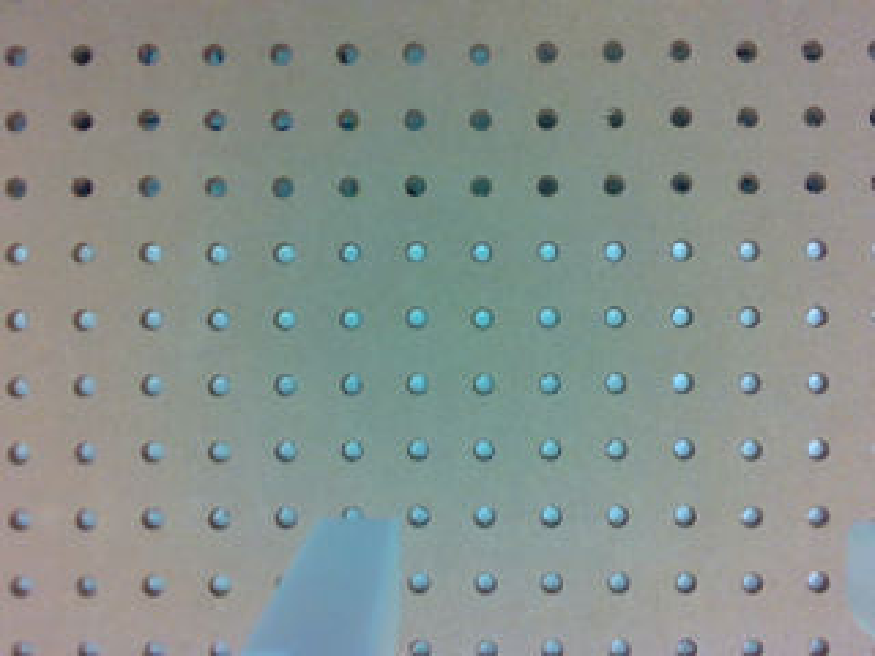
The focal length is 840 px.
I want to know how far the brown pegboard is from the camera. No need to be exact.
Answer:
32 cm.
